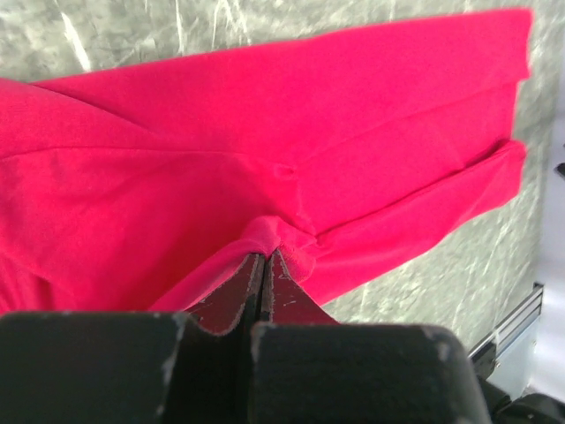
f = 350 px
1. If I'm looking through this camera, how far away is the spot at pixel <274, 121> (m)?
Roughly 0.26 metres.
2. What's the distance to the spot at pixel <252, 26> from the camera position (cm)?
I'd estimate 25 centimetres.
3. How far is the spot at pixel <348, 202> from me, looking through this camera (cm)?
33 centimetres or so.
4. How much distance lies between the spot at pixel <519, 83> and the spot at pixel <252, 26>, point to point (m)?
Roughly 0.41 metres in a straight line.
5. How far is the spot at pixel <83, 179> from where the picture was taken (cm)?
I'd estimate 20 centimetres.
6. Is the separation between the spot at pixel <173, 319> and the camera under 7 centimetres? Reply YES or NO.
YES.
